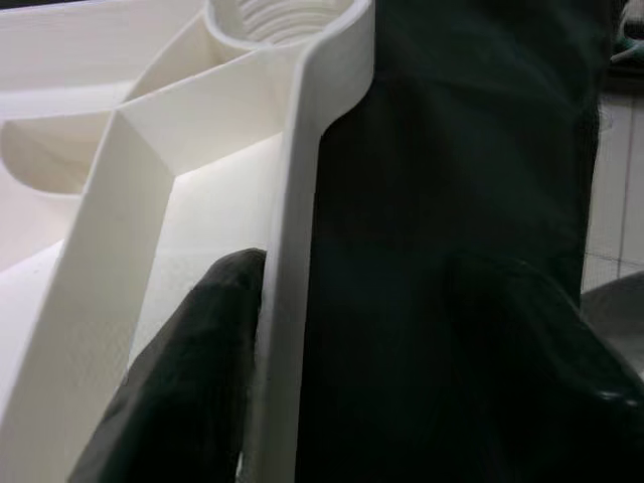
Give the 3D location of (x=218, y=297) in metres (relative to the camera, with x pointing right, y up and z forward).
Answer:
(-0.019, -0.010, 0.072)

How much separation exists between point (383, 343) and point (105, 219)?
93 millimetres

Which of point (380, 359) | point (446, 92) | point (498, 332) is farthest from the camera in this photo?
point (446, 92)

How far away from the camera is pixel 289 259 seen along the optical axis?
9.4 centimetres

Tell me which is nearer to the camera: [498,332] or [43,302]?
[498,332]

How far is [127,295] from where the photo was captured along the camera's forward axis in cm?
12.6

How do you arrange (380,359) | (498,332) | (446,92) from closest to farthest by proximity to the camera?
(498,332) < (380,359) < (446,92)

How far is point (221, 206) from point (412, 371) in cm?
8.5

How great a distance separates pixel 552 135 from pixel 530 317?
0.090m

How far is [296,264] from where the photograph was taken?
0.322 feet

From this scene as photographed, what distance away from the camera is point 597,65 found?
0.148m

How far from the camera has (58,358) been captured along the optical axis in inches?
3.90

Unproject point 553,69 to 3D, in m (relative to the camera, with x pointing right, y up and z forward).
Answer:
(0.083, 0.062, 0.147)

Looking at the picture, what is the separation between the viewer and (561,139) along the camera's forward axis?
130mm

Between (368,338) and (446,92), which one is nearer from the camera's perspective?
(368,338)

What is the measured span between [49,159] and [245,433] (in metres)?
0.131

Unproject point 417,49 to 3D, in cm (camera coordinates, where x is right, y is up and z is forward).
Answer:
(3.6, 7.4, 15.8)

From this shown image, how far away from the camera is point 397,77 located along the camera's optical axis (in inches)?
5.93

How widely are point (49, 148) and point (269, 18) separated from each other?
9.5 cm

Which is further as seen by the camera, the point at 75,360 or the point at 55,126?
the point at 55,126

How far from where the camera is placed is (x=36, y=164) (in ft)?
0.477

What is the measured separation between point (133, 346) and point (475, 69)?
0.150 meters

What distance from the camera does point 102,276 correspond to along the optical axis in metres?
0.119
